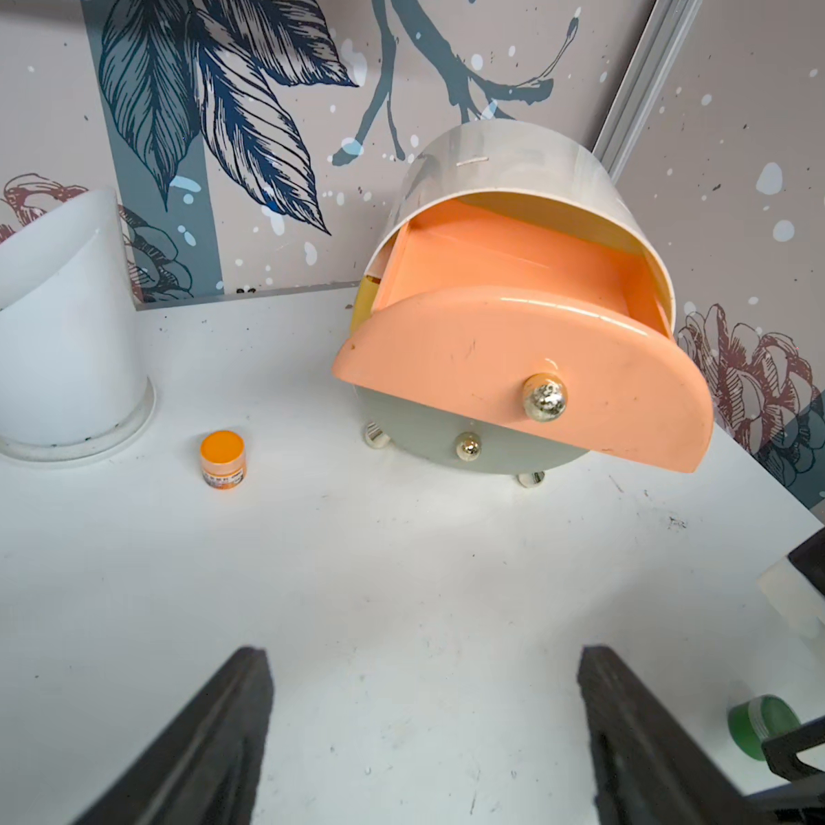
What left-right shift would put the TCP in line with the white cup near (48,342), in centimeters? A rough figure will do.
23 cm to the left
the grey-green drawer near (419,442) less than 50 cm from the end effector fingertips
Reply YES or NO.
YES
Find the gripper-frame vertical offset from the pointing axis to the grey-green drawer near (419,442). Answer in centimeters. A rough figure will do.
13 cm down
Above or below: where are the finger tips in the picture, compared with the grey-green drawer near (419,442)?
below
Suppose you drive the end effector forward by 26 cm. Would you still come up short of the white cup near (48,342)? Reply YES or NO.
NO
